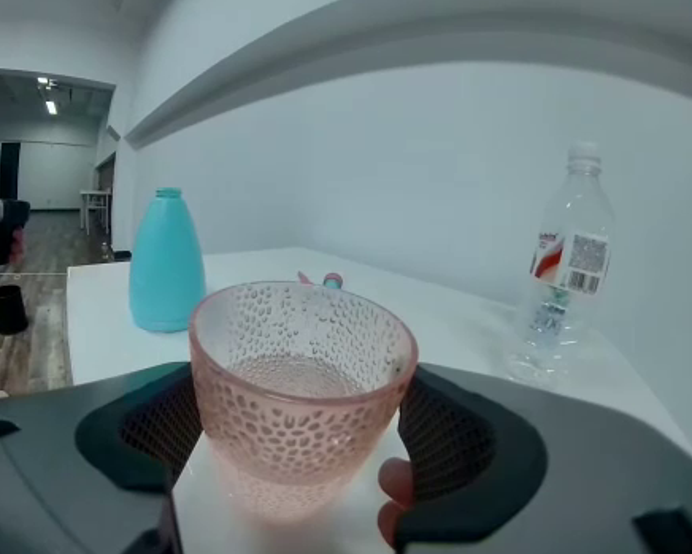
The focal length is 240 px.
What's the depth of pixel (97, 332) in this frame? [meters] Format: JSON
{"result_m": 0.15}
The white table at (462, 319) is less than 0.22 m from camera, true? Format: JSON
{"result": false}
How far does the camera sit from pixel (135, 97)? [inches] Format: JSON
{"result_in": 58}
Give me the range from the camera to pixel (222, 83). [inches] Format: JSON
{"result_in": 33}
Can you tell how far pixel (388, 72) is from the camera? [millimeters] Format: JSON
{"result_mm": 529}
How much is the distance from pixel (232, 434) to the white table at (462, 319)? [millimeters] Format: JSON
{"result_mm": 374}
